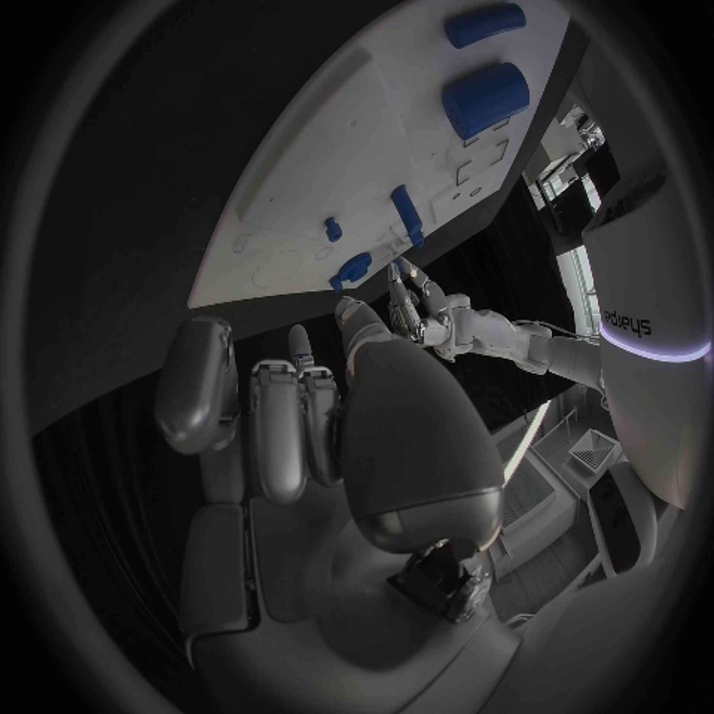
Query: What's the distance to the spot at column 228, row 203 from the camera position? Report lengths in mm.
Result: 100 millimetres
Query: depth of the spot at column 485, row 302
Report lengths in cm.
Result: 122 centimetres
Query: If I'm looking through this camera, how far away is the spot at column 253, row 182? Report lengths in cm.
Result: 9 centimetres
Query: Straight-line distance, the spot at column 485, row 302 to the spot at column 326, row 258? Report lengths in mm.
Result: 1400 millimetres
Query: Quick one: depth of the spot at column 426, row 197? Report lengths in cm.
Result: 22 centimetres
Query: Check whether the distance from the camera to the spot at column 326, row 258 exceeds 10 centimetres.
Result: Yes
